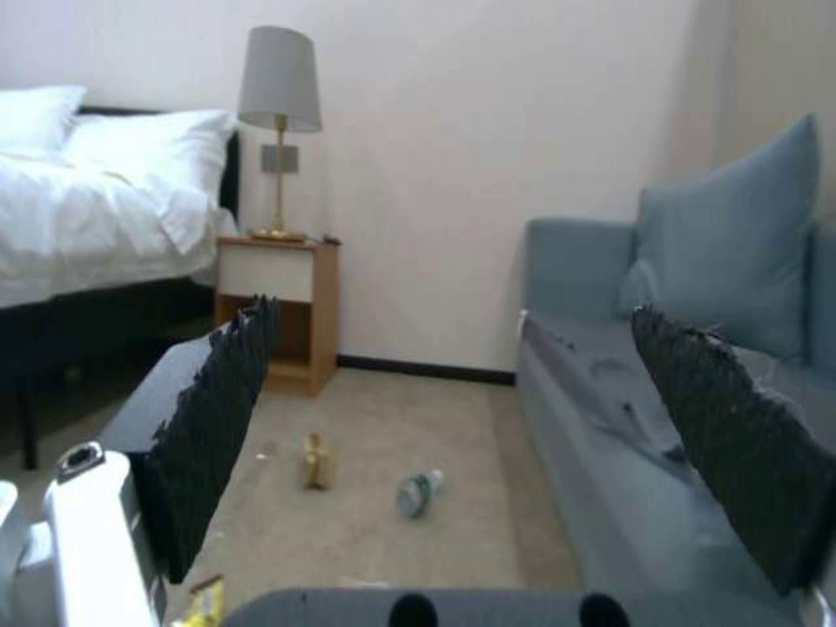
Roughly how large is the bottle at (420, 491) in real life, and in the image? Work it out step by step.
True size ≈ 7.8 cm
Edge pixels: (403, 481), (431, 498)
Size in the image = √((431 − 403)² + (498 − 481)²) = 33 px
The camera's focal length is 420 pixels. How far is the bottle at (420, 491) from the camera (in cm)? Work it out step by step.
Distance = focal length × true size ÷ size in the image = 420 × 7.8 ÷ 33 = 99.3 cm
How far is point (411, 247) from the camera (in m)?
1.96
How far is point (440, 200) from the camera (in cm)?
193.2
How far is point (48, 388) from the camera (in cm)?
156.1
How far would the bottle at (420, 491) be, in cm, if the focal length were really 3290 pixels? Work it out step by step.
Distance = focal length × true size ÷ size in the image = 3290 × 7.8 ÷ 33 = 777.6 cm
